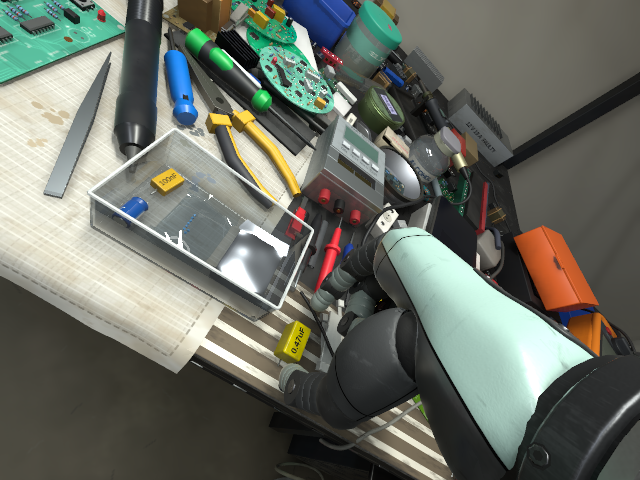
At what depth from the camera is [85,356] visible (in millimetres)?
666

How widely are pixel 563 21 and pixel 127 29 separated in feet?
2.664

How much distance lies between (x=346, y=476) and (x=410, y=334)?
89.1cm

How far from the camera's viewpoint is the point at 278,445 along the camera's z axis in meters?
0.818

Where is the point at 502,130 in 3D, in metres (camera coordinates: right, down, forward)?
(0.467, -0.280, 0.738)

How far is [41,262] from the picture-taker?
148mm

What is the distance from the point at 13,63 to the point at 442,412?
0.943 feet

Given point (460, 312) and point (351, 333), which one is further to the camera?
point (351, 333)

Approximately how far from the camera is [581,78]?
0.654 m

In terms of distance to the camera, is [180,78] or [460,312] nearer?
[460,312]

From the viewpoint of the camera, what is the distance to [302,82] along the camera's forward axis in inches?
12.87

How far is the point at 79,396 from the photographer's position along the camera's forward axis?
0.633 metres

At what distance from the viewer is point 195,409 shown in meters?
0.743

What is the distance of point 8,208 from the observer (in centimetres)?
14.9

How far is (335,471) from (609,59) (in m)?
1.160

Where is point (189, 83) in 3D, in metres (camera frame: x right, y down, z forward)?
(-0.108, -0.129, 0.238)

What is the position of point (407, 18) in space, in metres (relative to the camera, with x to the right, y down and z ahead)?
(0.206, -0.521, 0.678)

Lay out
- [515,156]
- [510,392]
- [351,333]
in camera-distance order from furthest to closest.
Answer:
1. [515,156]
2. [351,333]
3. [510,392]

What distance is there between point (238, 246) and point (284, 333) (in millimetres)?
70

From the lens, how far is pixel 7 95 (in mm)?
172

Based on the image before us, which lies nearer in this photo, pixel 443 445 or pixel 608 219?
pixel 443 445

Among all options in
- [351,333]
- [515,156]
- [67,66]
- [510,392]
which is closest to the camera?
[510,392]

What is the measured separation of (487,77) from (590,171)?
390 mm
